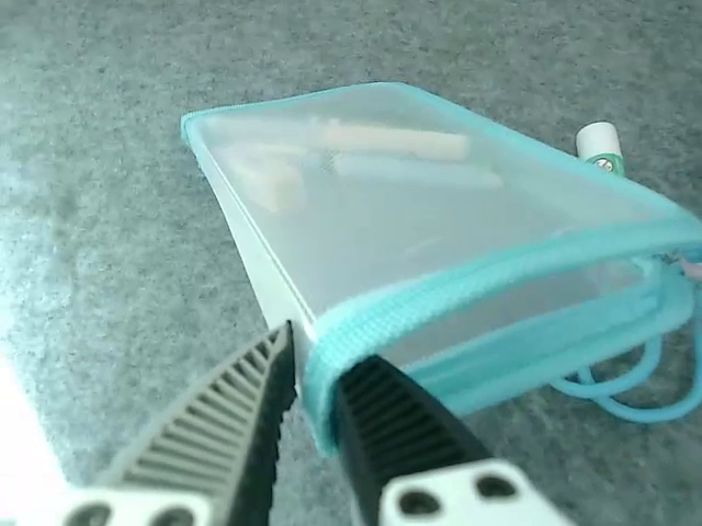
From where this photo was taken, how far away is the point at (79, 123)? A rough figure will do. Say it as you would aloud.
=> Twenty-seven centimetres.
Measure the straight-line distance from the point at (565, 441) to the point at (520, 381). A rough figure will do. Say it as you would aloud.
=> Nine centimetres.
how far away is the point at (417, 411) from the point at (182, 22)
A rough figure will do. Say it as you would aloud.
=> Thirty centimetres.
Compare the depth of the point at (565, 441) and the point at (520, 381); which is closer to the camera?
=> The point at (520, 381).
